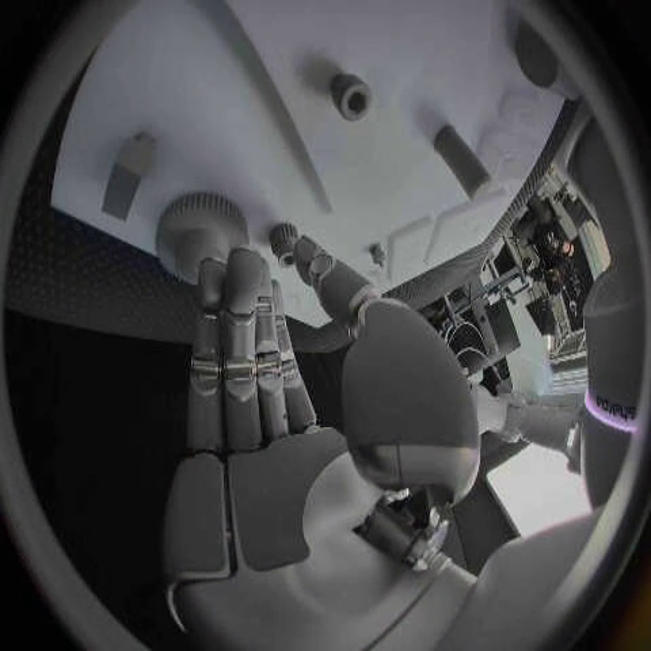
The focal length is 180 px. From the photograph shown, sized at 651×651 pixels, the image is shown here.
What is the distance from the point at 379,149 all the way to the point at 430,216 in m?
0.114

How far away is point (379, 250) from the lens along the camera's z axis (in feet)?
0.597

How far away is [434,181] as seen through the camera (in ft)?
0.366

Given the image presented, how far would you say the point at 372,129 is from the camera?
0.071m

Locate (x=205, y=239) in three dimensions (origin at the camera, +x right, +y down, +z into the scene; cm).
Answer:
(-6.5, -3.9, 8.8)

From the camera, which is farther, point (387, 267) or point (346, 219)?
point (387, 267)

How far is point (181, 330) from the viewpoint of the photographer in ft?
0.647

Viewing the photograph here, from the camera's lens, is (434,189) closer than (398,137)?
No

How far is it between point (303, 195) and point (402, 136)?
6.8cm

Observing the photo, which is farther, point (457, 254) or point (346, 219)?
point (457, 254)

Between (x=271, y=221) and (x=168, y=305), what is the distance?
0.131 metres

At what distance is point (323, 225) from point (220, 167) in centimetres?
8.6

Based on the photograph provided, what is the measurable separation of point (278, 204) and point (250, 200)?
0.019 m

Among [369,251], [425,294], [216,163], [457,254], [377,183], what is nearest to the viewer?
[216,163]

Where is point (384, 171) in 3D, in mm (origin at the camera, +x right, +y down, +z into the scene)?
(42, -79, 98)

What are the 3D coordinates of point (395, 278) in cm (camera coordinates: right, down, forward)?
(12.5, -6.1, 28.5)

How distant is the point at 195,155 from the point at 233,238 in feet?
0.147

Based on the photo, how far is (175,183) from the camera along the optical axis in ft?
0.223

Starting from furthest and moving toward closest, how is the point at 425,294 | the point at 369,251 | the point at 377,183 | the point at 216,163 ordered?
the point at 425,294, the point at 369,251, the point at 377,183, the point at 216,163

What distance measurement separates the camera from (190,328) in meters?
0.204

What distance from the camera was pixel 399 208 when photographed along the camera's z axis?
5.51 inches

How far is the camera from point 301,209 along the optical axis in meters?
0.119

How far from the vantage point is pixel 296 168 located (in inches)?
3.58
